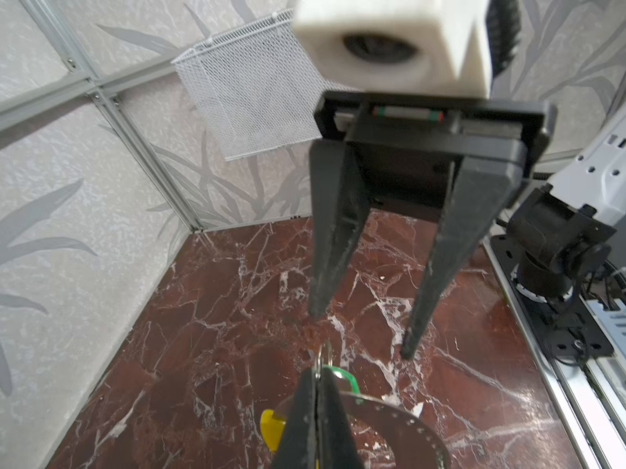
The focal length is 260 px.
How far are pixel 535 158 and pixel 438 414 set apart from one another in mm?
326

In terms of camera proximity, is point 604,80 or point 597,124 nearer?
point 604,80

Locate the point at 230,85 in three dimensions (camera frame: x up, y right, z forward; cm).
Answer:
(26.6, -15.8, 50.5)

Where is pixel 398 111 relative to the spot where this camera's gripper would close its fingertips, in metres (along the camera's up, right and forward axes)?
(0.103, 0.037, 0.024)

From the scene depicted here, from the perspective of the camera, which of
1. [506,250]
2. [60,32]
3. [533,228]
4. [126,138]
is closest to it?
[533,228]

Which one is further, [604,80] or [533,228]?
[604,80]

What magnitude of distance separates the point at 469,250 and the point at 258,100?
0.516 metres

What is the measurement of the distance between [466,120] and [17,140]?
26.67 inches

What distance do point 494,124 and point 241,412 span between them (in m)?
0.438

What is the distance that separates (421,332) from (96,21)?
0.744 meters

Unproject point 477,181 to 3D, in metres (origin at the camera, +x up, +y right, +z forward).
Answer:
(0.018, 0.061, 0.097)

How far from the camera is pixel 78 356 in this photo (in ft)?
1.664

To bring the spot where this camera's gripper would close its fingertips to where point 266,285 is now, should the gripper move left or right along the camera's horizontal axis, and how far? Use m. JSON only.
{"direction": "left", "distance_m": 0.096}

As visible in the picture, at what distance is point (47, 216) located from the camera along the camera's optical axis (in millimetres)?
490

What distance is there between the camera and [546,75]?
1.580 ft

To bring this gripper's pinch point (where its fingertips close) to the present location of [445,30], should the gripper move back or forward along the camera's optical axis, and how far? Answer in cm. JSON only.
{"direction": "back", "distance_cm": 4.1}

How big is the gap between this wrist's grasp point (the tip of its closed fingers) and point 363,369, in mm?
322

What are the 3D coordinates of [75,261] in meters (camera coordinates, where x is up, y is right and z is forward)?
(-0.048, -0.462, 0.523)

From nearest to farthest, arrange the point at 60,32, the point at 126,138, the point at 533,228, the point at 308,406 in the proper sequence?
the point at 308,406 → the point at 533,228 → the point at 60,32 → the point at 126,138

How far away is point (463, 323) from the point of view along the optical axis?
38.4 centimetres

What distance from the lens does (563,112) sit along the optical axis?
517 millimetres

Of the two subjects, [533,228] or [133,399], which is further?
[133,399]

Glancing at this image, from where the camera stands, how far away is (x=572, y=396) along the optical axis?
0.296 m

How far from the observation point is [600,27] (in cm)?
43.0

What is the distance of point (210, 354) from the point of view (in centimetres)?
47.0

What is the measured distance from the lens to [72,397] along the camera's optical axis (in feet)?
1.582

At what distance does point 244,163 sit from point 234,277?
277 millimetres
